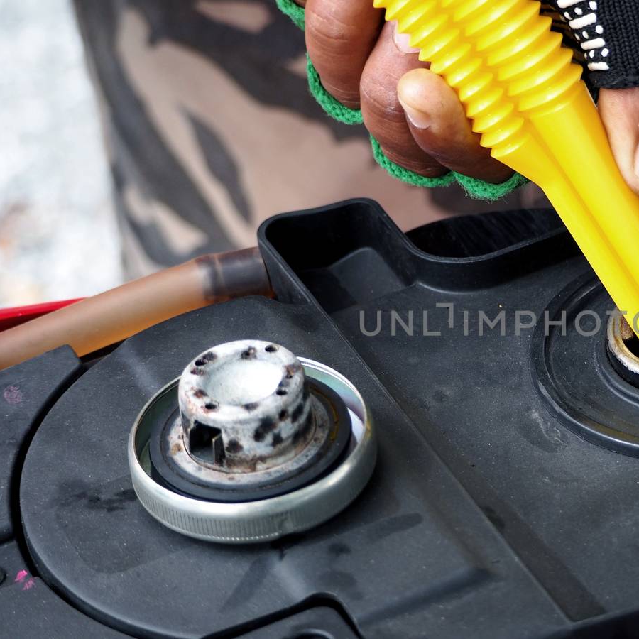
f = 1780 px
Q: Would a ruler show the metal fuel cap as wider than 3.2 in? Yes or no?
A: no
